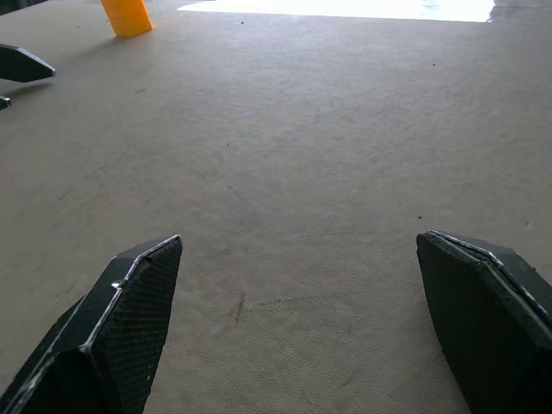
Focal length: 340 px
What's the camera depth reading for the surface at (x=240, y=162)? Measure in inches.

6

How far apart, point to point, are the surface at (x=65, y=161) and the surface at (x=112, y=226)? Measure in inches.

3

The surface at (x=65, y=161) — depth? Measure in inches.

8

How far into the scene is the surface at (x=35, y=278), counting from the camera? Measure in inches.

5

